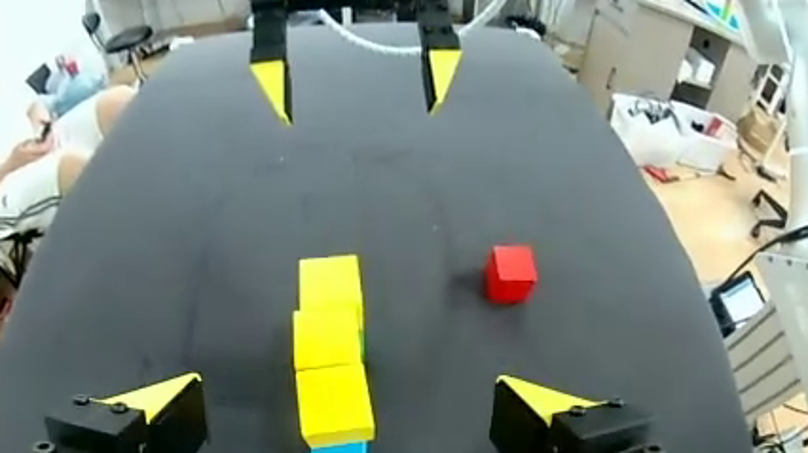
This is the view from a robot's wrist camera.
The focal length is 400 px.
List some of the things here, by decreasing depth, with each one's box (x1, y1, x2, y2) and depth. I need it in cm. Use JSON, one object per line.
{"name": "black office chair", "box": [82, 11, 154, 83], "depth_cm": 185.0}
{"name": "white storage bin", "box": [611, 93, 683, 167], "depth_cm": 141.8}
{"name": "red cube", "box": [486, 246, 537, 305], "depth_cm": 26.9}
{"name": "yellow cube", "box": [300, 254, 364, 330], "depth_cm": 20.2}
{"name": "yellow cube", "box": [292, 309, 362, 371], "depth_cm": 18.2}
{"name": "yellow cube", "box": [296, 364, 376, 447], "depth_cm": 16.0}

